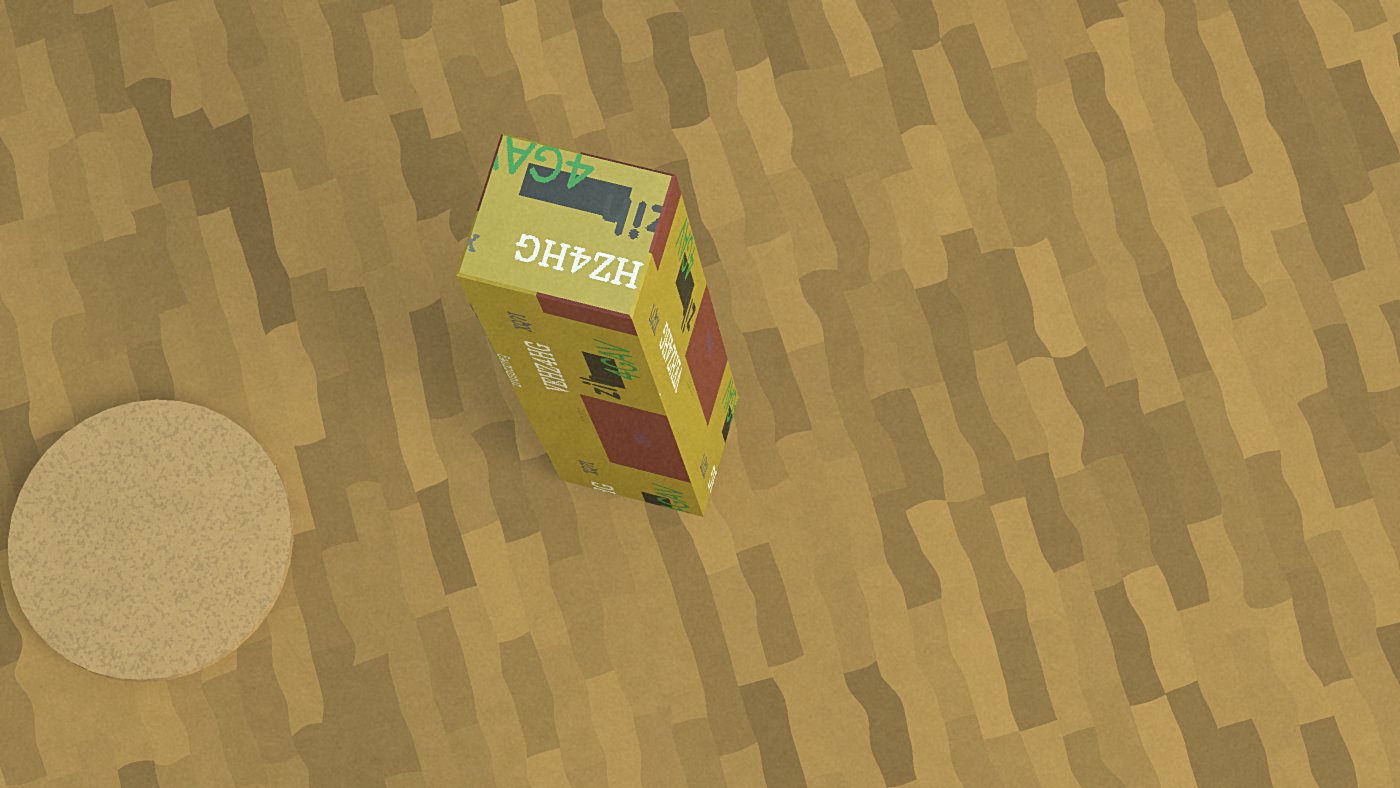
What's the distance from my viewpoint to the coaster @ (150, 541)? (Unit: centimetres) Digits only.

97.3

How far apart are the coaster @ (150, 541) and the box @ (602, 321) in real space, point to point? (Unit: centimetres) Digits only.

24.1

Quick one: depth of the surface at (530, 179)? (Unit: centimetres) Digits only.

79.1

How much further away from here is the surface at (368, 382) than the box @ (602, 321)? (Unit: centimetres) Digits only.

19.7

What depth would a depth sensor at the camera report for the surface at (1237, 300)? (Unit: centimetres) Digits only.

96.8

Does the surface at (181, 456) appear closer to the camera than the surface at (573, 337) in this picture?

No.

